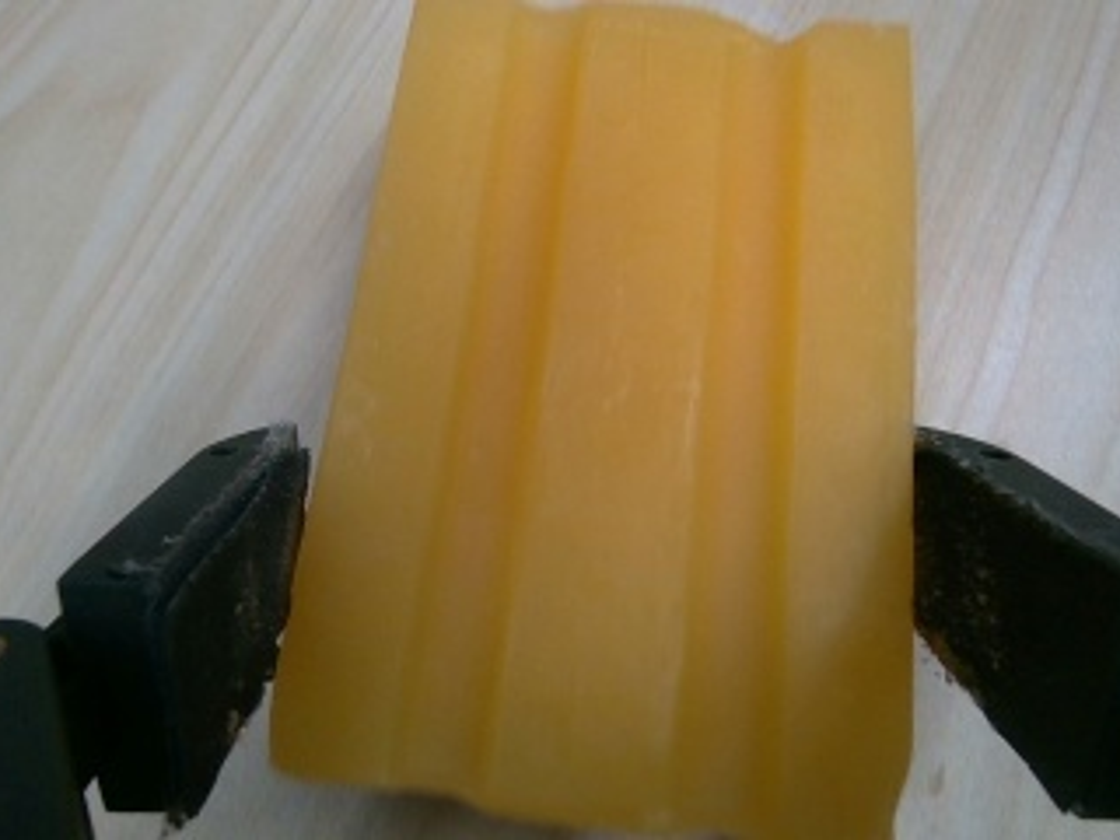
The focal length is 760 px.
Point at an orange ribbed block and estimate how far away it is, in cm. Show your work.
Pixel: (596, 645)
Endpoints: (337, 391), (909, 441)
Size in the image = sqrt((909 - 337)**2 + (441 - 391)**2) = 574 px
Real size ~ 6.9 cm
Distance = focal length * real size / size in the image = 760 * 6.9 / 574 = 9.1 cm
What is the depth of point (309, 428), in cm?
12.4
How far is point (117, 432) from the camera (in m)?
0.125
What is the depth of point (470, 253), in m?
0.097
